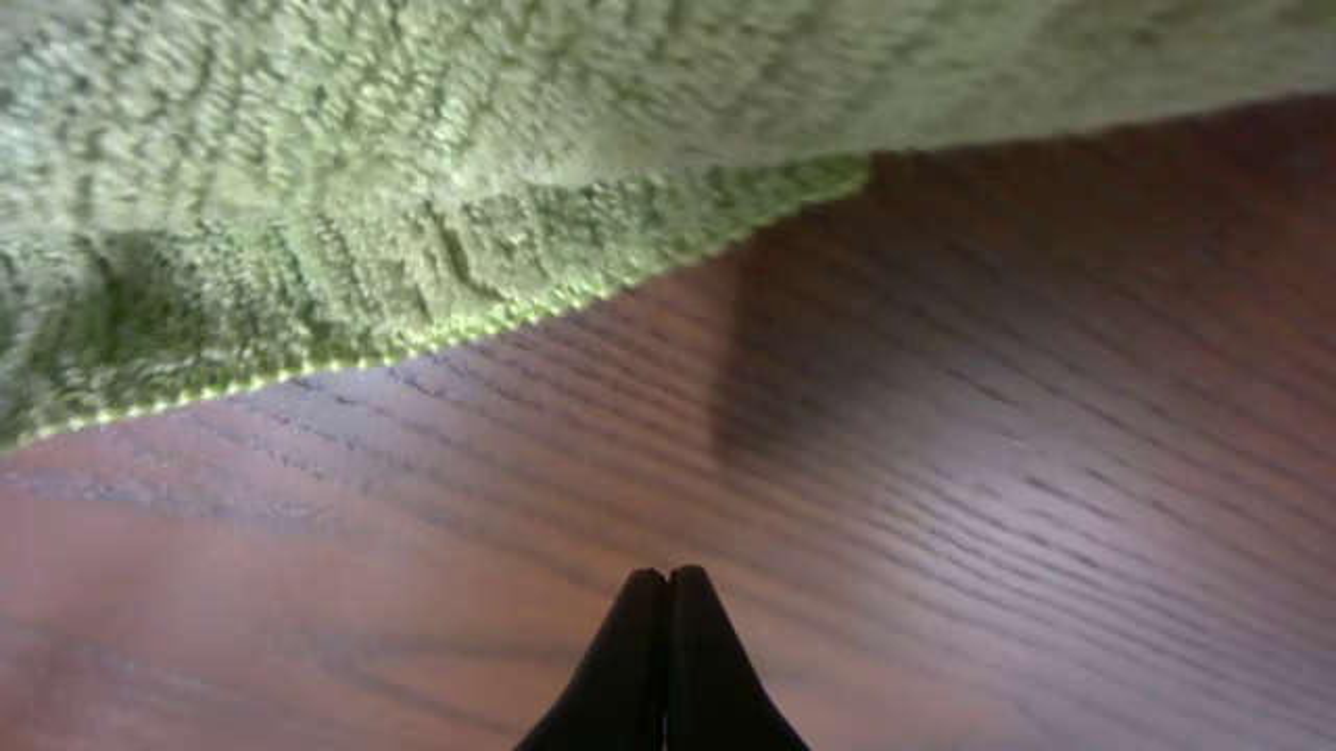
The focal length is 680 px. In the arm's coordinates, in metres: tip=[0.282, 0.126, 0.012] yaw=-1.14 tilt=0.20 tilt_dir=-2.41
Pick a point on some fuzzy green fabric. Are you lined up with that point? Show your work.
Fuzzy green fabric: pixel (326, 184)
Going straight down, the gripper lands at: (652, 491)
Offset right in the image ≈ -0.037 m
Offset up in the image ≈ 0.056 m
Image right, in the arm's axes = (cos(yaw), sin(yaw)) = (cos(-1.14), sin(-1.14)) = (0.418, -0.909)
Image up, in the arm's axes = (-sin(yaw), cos(yaw)) = (0.909, 0.418)
Move = offset right · image right + offset up · image up = -0.037 · (0.418, -0.909) + 0.056 · (0.909, 0.418) = (0.035, 0.057) m
New position = tip + move = (0.282, 0.126) + (0.035, 0.057) = (0.317, 0.183) m
Length of the move = √(0.035² + 0.057²) = 0.067 m
Lined up (within 0.02 m)? 0.067 ≥ 0.02, so no
